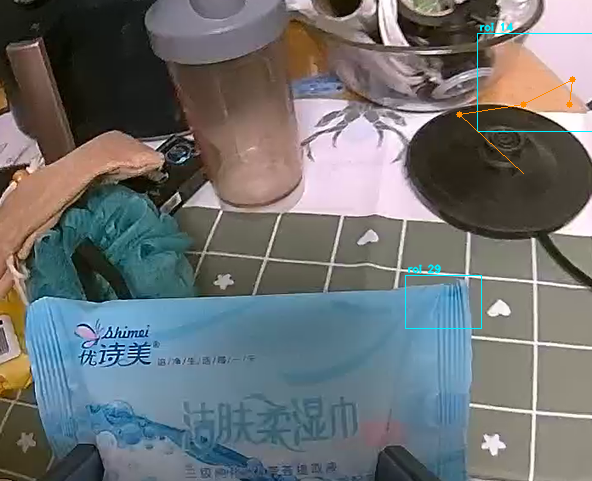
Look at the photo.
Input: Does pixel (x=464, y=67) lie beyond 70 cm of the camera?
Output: Nope.
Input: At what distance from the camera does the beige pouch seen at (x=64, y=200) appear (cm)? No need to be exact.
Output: Around 32 cm.
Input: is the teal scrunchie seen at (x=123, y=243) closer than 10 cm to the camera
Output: Nope.
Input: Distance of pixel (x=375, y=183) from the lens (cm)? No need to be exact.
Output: Around 48 cm.
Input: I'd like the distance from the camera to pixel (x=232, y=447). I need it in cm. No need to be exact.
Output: Around 14 cm.
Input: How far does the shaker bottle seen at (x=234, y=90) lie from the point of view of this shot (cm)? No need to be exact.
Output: Around 39 cm.
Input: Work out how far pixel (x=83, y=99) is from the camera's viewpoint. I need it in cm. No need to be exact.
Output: Around 51 cm.
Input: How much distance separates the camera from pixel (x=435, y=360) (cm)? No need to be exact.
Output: Around 15 cm.
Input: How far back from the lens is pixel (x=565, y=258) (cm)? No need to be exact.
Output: Around 40 cm.
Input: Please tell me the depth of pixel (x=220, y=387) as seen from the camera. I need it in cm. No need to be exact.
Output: Around 15 cm.
